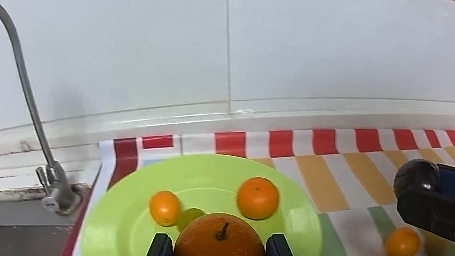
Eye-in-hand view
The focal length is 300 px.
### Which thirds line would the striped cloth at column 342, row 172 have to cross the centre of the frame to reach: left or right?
left

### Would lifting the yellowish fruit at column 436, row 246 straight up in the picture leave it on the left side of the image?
no

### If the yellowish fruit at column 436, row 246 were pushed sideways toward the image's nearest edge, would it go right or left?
right

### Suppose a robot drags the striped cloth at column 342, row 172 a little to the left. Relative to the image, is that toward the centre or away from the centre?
toward the centre

